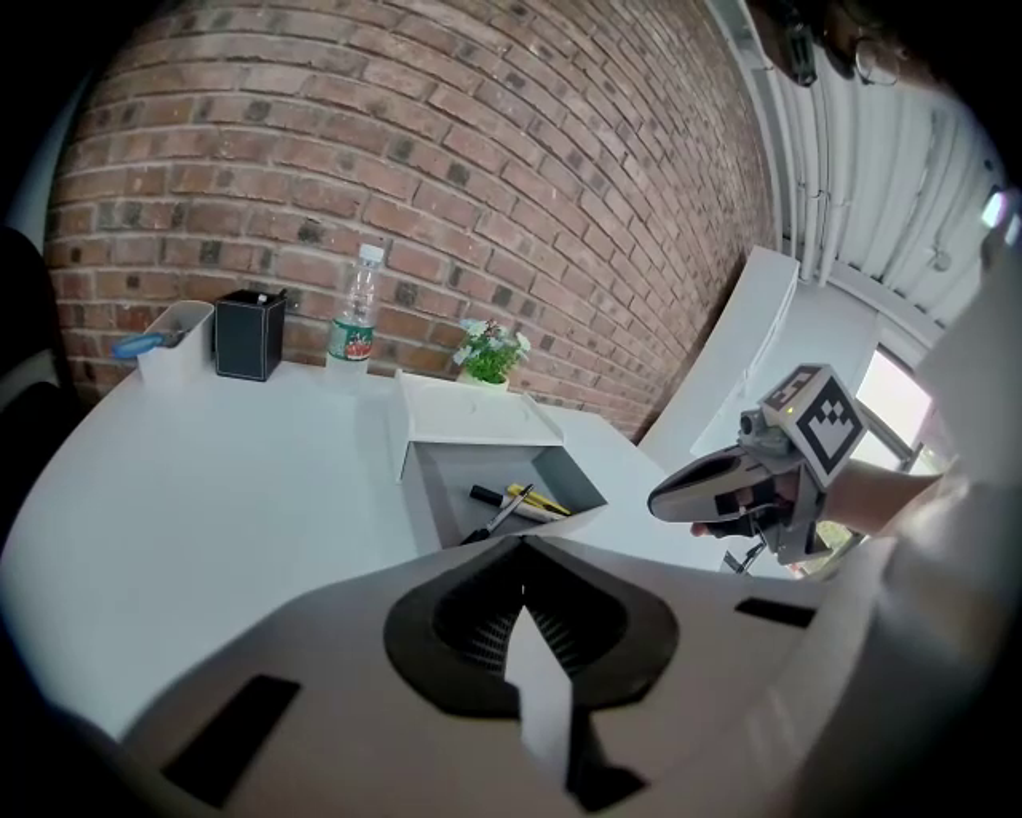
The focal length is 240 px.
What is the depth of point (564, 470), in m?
0.364
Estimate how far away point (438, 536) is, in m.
0.168
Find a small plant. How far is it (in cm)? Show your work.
Location: (492, 352)
Endpoints: (463, 341), (515, 365)
Size in the image = √((515 − 463)² + (365 − 341)²) = 57 px
Physical size ≈ 10.9 cm
Depth = focal length × physical size / size in the image = 240 × 10.9 / 57 = 45.9 cm
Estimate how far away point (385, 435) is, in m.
0.319
